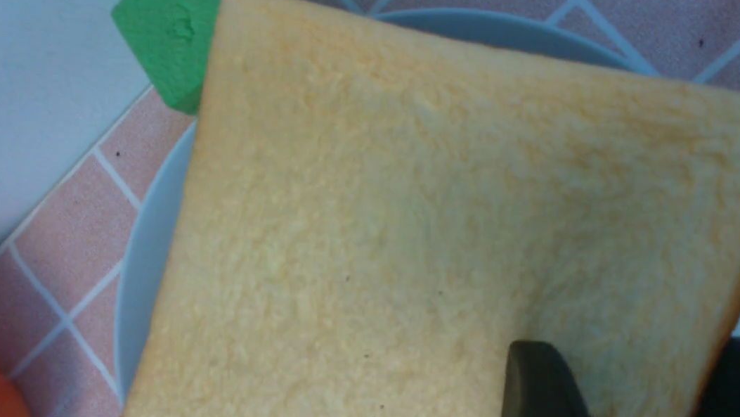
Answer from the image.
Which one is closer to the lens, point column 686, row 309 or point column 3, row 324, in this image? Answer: Pretty sure it's point column 686, row 309.
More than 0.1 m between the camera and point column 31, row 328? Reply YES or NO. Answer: YES
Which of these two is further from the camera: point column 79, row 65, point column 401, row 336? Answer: I think point column 79, row 65.
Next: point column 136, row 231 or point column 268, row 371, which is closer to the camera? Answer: Going with point column 268, row 371.
